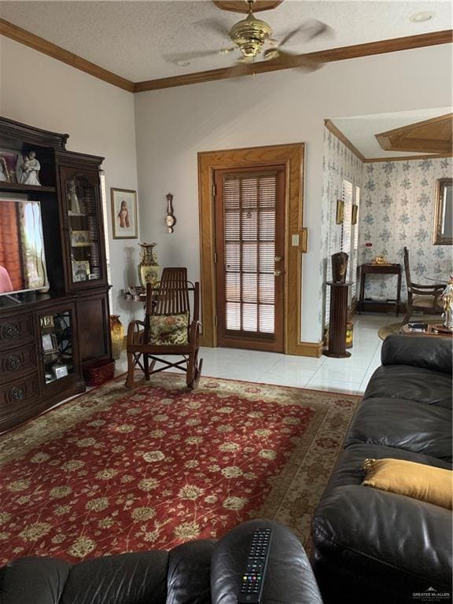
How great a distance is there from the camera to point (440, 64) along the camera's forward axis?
3752mm

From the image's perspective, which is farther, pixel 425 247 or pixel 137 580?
pixel 425 247

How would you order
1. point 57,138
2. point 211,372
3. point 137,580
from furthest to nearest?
1. point 211,372
2. point 57,138
3. point 137,580

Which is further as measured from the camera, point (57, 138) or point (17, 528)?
point (57, 138)

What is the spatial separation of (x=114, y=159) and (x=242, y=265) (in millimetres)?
1843

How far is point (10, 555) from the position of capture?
186 centimetres

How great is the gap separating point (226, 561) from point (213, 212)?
420 centimetres

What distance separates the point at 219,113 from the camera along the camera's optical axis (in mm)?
4645

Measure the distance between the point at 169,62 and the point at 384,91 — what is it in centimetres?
209

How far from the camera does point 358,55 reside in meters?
3.97

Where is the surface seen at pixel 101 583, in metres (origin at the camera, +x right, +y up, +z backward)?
(-0.32, -0.73, -1.11)

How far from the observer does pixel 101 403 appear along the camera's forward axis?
136 inches

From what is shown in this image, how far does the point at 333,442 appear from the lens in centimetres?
277

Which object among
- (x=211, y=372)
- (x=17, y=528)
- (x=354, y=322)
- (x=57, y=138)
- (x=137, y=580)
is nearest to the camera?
(x=137, y=580)

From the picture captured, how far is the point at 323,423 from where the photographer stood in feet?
9.95

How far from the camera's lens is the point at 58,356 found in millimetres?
3578

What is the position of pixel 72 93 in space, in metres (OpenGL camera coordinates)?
(-1.48, 2.01, -4.15)

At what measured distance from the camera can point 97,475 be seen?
8.02 ft

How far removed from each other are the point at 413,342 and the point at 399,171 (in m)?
4.90

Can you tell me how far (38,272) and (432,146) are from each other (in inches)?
217

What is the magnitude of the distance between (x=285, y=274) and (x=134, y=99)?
2.70 m

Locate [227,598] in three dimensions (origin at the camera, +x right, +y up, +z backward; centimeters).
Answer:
(0, -62, -90)

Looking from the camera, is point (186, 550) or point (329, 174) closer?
point (186, 550)
